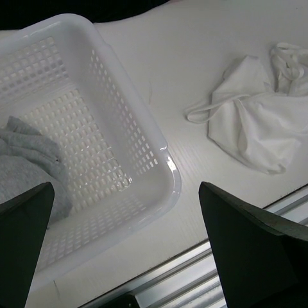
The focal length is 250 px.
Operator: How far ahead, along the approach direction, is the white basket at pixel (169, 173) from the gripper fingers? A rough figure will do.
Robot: Roughly 8 centimetres
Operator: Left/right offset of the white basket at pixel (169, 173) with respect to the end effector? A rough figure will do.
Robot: Right by 5 centimetres
